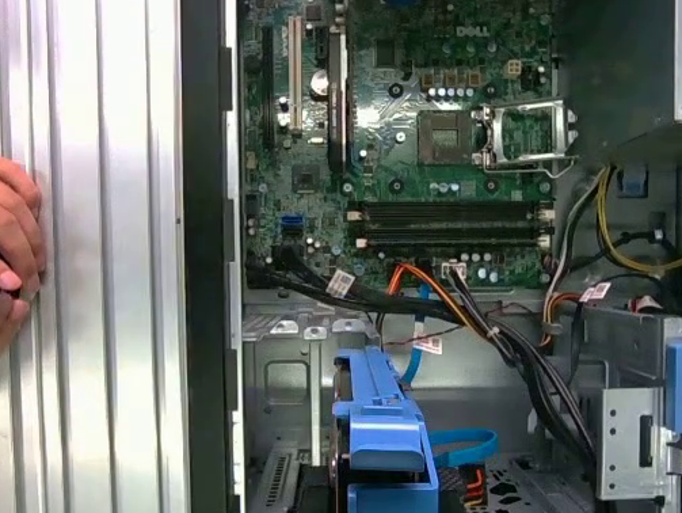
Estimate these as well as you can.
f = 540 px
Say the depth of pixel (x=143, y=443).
about 439 millimetres
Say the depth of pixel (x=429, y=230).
about 419 millimetres
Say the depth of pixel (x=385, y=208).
about 418 millimetres
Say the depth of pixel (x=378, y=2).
about 430 millimetres
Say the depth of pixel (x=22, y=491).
about 436 millimetres
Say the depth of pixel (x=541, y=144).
about 428 millimetres
